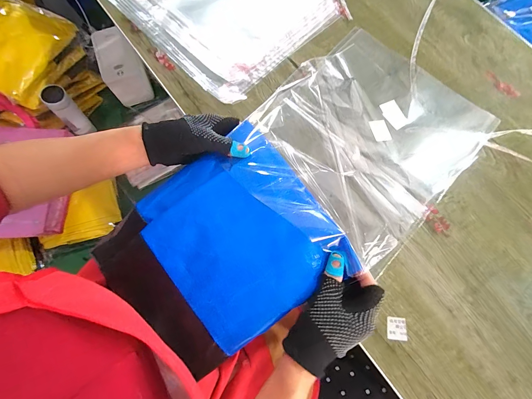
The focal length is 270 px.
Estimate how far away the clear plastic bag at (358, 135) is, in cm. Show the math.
Opposite edges: (289, 77), (437, 202)
Actual span: about 29.2 cm
Apparent span = sqrt((437 - 289)^2 + (202 - 77)^2) = 194 px
Depth = focal length * actual span / apparent span = 270 * 29.2 / 194 = 40.6 cm
